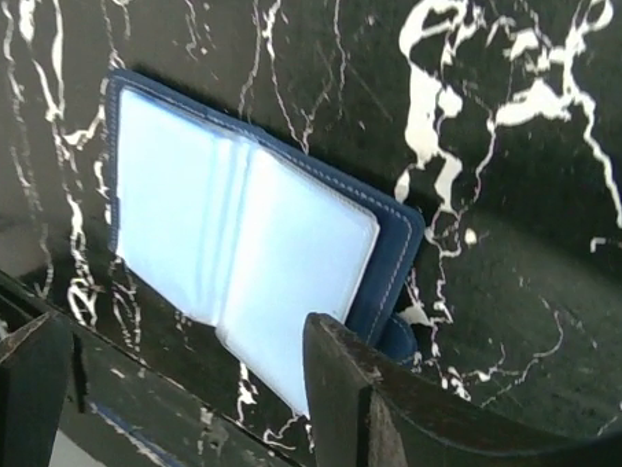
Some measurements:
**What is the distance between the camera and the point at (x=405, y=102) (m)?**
0.198 meters

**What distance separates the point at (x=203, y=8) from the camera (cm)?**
22.9 centimeters

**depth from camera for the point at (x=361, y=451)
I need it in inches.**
3.6 inches

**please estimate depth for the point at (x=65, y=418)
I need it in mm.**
435 millimeters

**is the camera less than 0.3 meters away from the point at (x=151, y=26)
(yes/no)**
Yes

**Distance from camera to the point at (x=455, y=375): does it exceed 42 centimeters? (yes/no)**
No

